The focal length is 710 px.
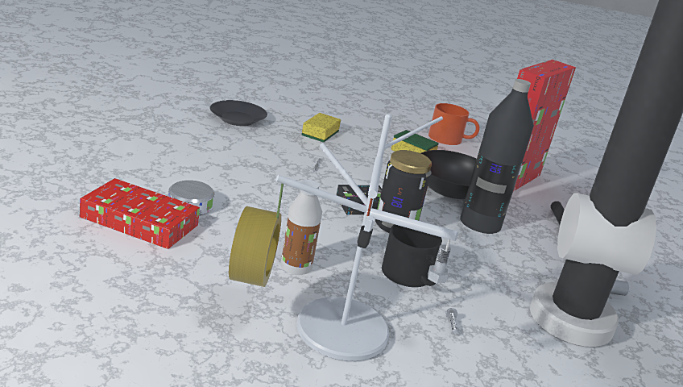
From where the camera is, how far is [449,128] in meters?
1.83

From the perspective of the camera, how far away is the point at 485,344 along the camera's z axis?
111.0 cm

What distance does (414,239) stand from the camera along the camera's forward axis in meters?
1.28

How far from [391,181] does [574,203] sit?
1.138 feet

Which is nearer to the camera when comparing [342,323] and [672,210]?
[342,323]

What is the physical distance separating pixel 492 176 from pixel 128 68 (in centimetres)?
108.6

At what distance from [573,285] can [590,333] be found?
0.08m

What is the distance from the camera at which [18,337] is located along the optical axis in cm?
94.7

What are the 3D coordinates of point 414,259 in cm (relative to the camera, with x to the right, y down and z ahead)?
(12.3, 11.1, 119.3)

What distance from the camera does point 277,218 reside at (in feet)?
3.17

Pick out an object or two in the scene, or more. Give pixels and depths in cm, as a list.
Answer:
- sponge (320, 127): 170.7 cm
- bottle (498, 161): 137.2 cm
- bolt (439, 268): 96.7 cm

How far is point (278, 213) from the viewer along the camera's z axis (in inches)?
37.71

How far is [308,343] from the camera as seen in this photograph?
1028mm

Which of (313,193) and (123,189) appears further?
(123,189)

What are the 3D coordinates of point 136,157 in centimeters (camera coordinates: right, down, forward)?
(-42.8, -7.5, 147.6)

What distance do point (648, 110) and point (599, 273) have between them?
26.9cm

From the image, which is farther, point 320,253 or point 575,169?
point 575,169

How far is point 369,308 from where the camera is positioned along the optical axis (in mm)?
1119
